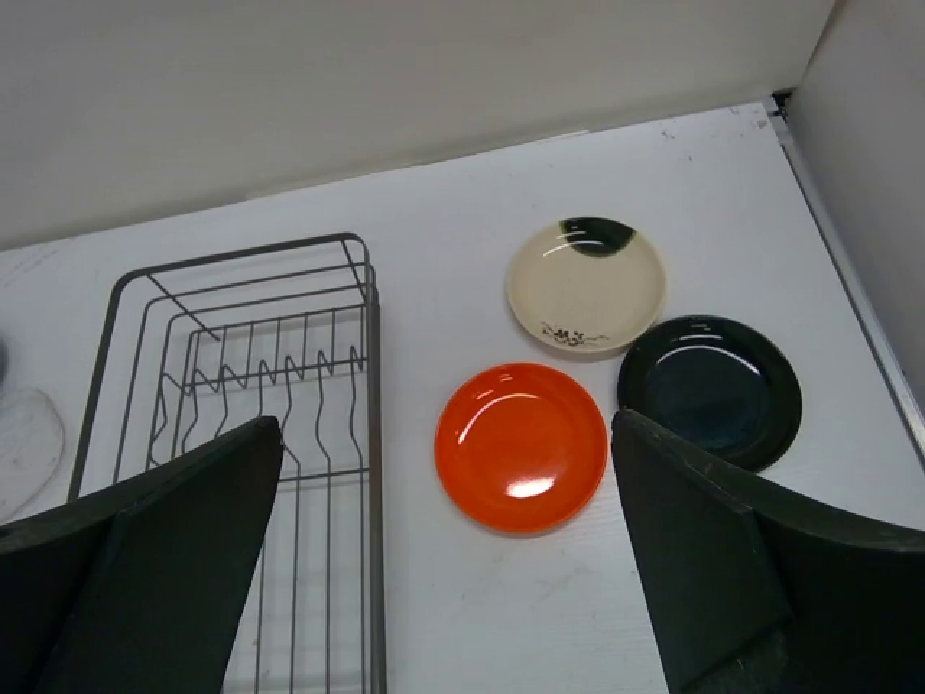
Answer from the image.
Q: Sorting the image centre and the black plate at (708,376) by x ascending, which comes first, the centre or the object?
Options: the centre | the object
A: the centre
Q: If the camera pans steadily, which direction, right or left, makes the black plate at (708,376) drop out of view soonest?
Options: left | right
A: left
